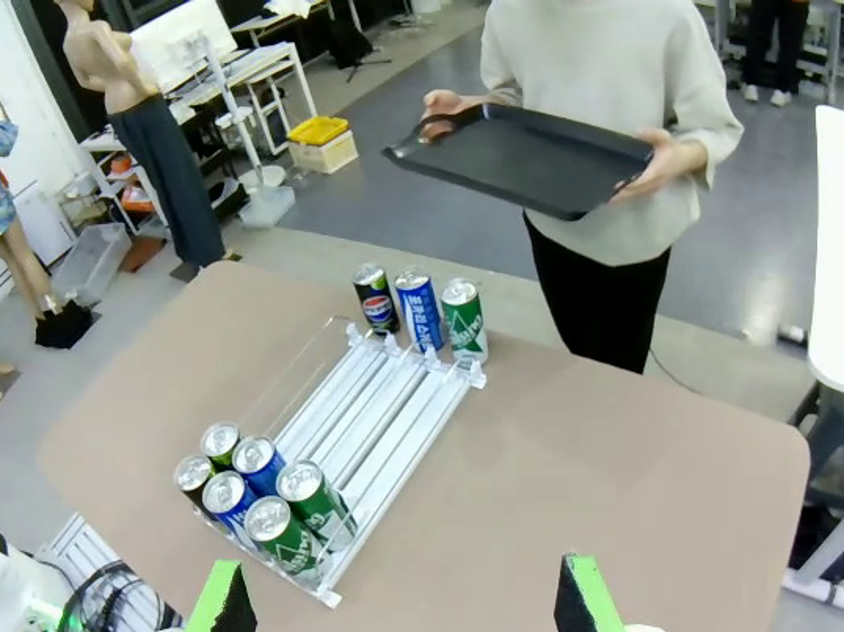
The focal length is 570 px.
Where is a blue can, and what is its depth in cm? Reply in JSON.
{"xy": [256, 458], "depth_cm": 61.6}
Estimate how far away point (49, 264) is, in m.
3.488
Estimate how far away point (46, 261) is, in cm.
345.8
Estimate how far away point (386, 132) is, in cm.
350.9
